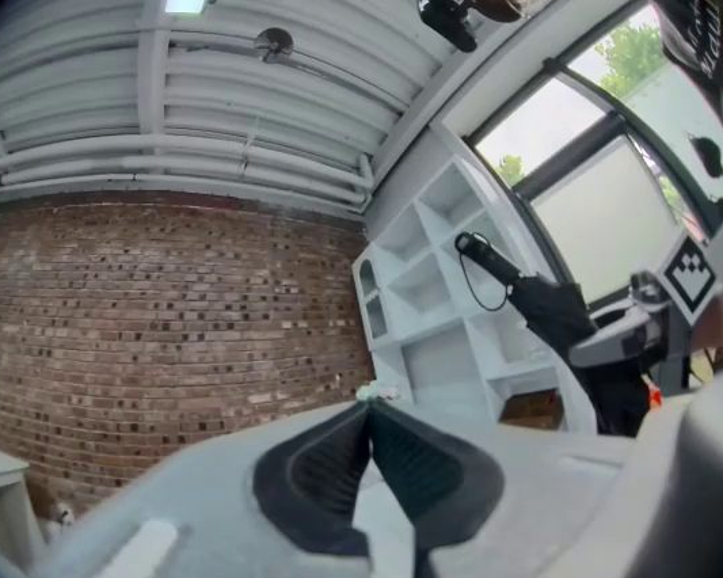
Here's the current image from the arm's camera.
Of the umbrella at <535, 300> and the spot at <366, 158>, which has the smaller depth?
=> The nearer one is the umbrella at <535, 300>.
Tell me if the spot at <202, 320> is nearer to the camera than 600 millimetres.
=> no
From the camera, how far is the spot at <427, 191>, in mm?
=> It's 920 millimetres away.
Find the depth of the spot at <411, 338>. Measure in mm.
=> That's 1055 millimetres.
